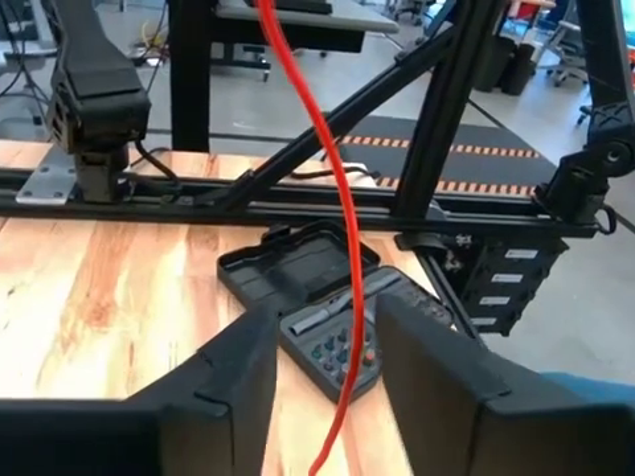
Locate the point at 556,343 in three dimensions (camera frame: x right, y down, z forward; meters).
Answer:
(0.829, 0.368, 1.536)

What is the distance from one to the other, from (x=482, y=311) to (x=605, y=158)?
0.838 ft

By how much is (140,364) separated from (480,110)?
3706 millimetres

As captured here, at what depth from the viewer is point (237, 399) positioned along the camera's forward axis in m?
0.060

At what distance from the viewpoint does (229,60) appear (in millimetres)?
3376

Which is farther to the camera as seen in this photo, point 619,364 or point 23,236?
point 619,364

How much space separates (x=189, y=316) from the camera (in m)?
0.376

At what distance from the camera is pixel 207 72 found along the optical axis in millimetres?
810

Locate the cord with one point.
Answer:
[339,172]

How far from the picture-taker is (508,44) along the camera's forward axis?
3901 millimetres

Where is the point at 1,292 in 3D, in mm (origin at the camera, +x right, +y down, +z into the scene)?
(-278, 48, 357)

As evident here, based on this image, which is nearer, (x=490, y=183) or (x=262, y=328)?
(x=262, y=328)

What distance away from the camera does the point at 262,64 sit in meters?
3.396

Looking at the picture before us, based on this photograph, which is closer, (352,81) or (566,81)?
(352,81)

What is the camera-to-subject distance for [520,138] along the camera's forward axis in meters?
3.160

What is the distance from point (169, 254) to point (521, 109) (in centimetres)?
401.8

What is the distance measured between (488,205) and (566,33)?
5004mm

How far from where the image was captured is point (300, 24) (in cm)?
78.9
